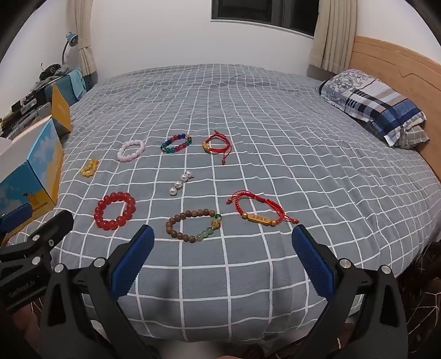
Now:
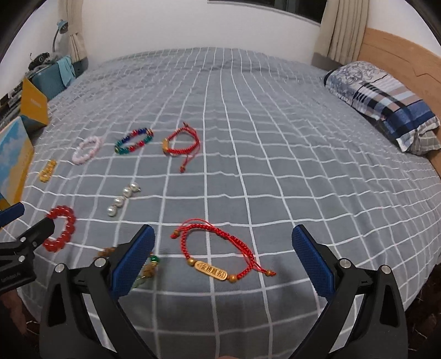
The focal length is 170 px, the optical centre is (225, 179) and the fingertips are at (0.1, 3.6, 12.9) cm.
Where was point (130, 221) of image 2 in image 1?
[192, 196]
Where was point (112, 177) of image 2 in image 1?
[164, 169]
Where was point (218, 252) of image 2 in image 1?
[260, 209]
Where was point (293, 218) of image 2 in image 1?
[303, 190]
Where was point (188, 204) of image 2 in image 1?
[232, 183]
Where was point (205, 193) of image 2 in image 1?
[243, 177]
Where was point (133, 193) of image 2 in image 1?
[188, 179]
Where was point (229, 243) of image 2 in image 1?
[266, 204]
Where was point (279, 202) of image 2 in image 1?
[293, 181]
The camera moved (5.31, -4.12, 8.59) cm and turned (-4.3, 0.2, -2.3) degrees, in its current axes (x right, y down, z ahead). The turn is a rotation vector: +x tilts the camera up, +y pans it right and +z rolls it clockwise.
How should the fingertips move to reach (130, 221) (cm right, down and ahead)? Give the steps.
Match in image 1: (192, 196)
Lens distortion: too large to triangulate
Estimated depth ≈ 16.2 cm
Right of the camera ≈ -10.4 cm
Down from the camera ≈ 4.6 cm
From the fingertips = (right, down, depth) − fingertips = (-10.4, 4.6, 16.2) − (0.1, 3.6, 12.9) = (-10.5, 1.0, 3.3) cm
Between the fingers? no
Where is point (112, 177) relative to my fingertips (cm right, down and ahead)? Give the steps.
Match in image 1: (164, 169)
Lens distortion: too large to triangulate
Estimated depth ≈ 20.2 cm
Right of the camera ≈ -16.0 cm
Down from the camera ≈ -0.4 cm
From the fingertips = (right, down, depth) − fingertips = (-16.0, -0.4, 20.2) − (0.1, 3.6, 12.9) = (-16.1, -4.0, 7.3) cm
Between the fingers? no
